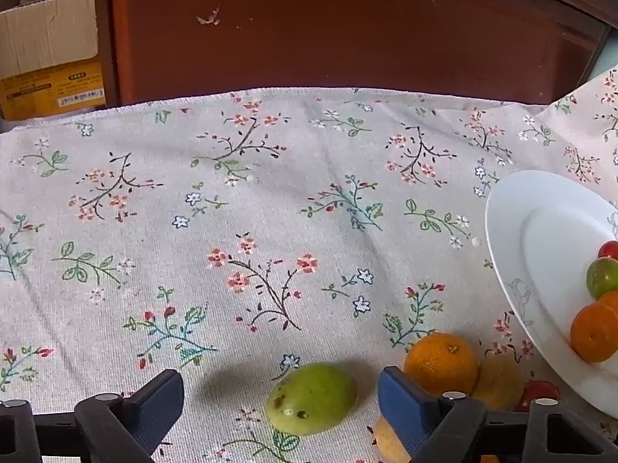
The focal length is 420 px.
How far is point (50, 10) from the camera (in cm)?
29.0
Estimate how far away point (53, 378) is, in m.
0.164
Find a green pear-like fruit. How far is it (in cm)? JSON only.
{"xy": [312, 404], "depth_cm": 15.5}
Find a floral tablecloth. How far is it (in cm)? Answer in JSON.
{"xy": [170, 234], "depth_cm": 22.0}
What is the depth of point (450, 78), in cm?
31.6
